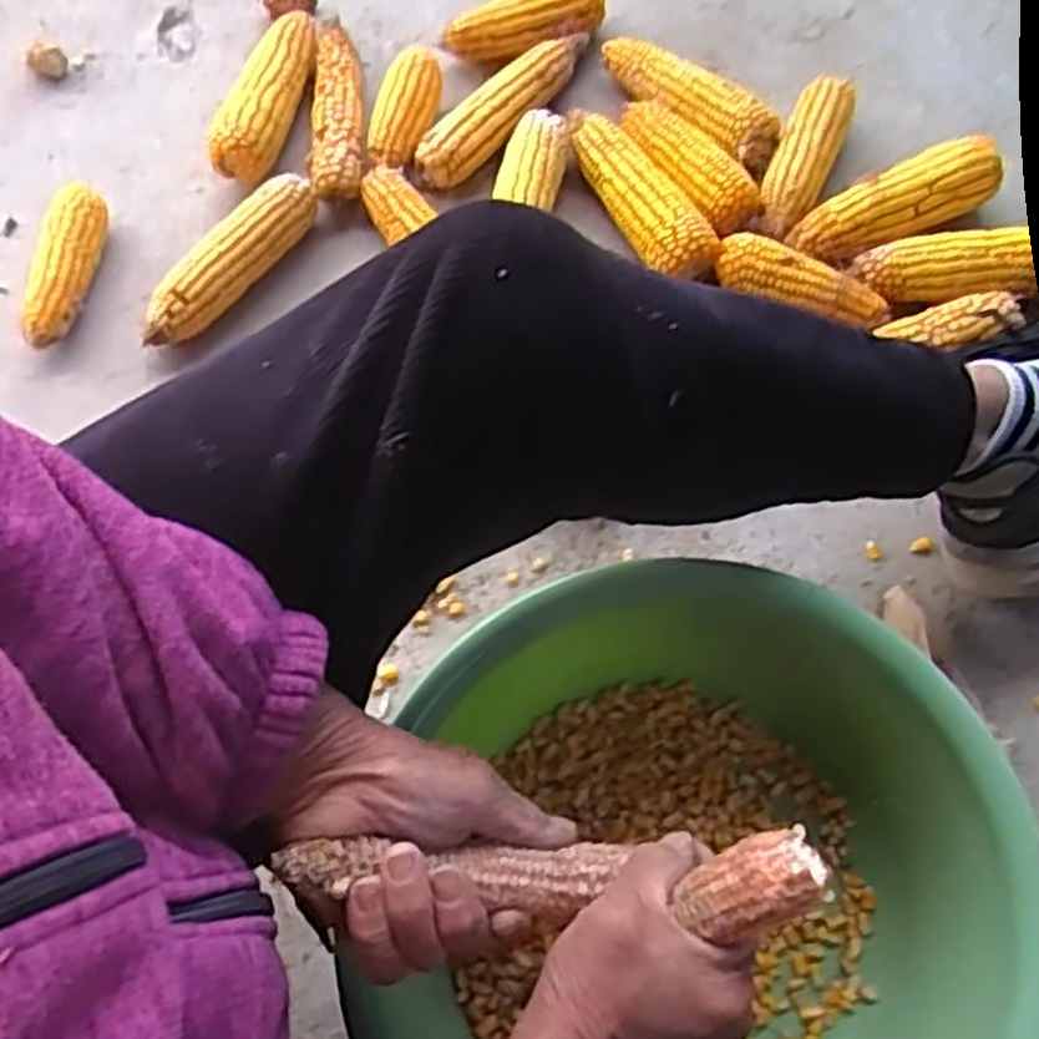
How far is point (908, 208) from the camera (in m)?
0.72
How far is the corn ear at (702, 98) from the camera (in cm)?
79.6
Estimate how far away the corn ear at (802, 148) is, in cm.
76.9
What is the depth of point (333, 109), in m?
0.78
